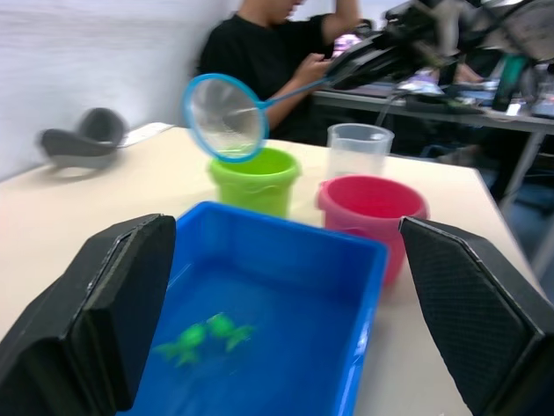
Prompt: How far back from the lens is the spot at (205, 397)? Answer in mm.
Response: 252

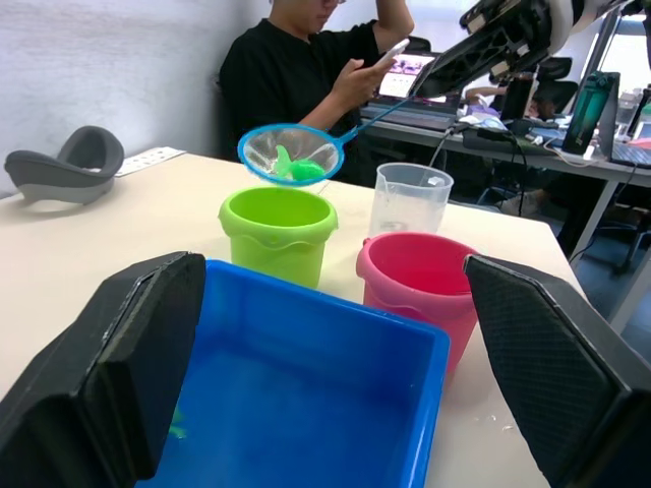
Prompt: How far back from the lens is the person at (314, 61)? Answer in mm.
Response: 1043

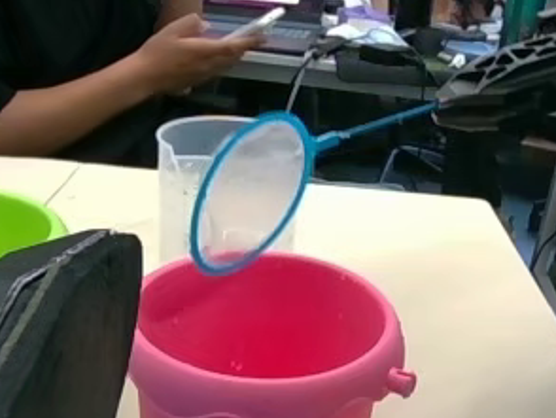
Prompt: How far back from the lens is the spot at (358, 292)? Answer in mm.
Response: 351

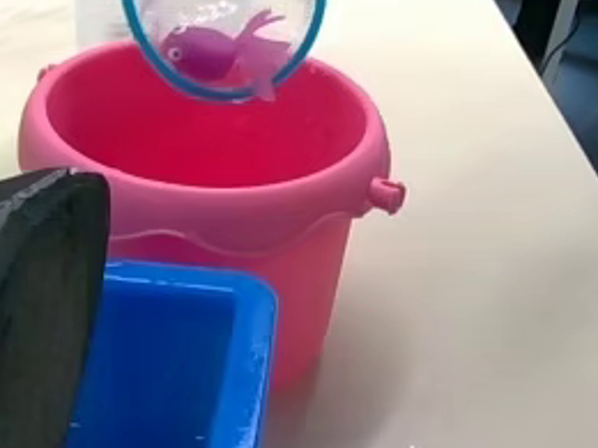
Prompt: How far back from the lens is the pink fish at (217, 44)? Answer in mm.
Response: 303

